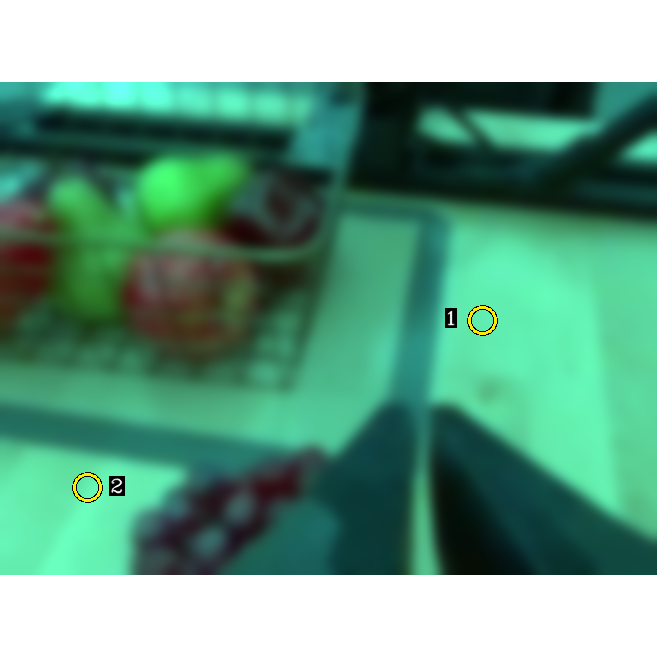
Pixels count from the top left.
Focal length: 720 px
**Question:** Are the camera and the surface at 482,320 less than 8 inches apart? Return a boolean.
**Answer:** False

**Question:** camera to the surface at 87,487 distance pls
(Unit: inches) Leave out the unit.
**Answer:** 15.4

